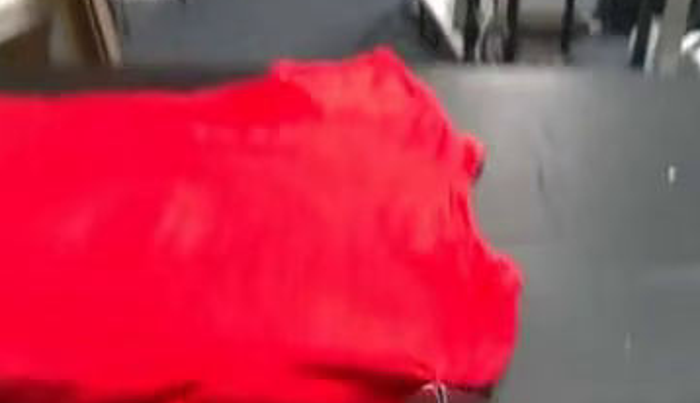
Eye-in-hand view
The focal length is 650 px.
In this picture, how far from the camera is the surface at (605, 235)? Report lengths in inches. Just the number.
16.9
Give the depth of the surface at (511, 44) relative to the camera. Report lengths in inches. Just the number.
90.4
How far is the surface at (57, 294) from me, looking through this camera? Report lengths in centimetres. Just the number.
35.4
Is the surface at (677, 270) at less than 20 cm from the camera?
No
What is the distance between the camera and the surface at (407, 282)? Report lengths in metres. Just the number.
0.350
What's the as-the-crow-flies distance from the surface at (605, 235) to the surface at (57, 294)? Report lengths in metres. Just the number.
0.341
